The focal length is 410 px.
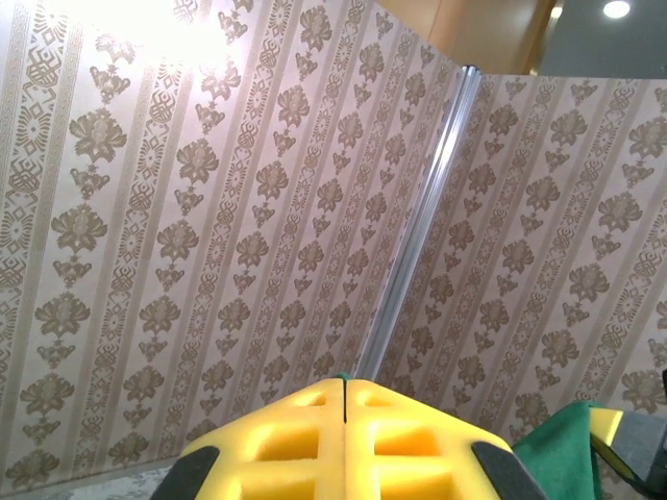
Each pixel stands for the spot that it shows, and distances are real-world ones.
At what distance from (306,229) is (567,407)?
1.825 feet

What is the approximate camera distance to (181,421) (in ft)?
2.589

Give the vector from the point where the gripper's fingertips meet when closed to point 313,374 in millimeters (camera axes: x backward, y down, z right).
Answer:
(-889, 266, -60)

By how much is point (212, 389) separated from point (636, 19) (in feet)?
8.513

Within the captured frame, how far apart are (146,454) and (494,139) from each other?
0.960 metres

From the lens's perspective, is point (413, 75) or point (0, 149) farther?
point (413, 75)

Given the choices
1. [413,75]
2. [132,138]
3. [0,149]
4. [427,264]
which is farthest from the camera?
[427,264]

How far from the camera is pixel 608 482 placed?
2.174 feet

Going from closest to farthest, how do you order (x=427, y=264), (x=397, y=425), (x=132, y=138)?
(x=397, y=425)
(x=132, y=138)
(x=427, y=264)

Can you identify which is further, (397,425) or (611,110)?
(611,110)

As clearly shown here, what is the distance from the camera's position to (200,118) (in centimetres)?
62.2

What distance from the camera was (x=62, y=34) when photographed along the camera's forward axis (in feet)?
1.604

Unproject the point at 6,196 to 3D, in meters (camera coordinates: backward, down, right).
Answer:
(-0.509, -0.069, -0.419)

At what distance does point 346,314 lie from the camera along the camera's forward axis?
983 mm

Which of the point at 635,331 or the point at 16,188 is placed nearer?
the point at 16,188

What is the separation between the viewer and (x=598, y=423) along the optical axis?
366 mm

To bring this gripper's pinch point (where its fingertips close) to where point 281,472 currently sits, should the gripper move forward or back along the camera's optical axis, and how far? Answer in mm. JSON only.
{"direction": "back", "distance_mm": 36}

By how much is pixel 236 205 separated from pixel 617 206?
2.216ft

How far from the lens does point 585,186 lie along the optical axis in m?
0.756

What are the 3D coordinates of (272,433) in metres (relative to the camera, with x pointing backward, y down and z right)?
(-0.070, 0.032, -0.011)

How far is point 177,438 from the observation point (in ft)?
2.609

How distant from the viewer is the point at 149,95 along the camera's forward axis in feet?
1.866

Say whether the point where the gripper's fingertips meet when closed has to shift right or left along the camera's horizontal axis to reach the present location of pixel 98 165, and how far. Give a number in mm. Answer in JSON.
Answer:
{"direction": "left", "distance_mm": 333}

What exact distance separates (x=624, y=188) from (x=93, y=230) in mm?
875

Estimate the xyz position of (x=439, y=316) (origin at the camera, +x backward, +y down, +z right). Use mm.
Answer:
(-949, 153, 239)

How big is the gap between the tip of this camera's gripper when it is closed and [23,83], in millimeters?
592

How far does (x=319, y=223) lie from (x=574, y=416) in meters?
0.572
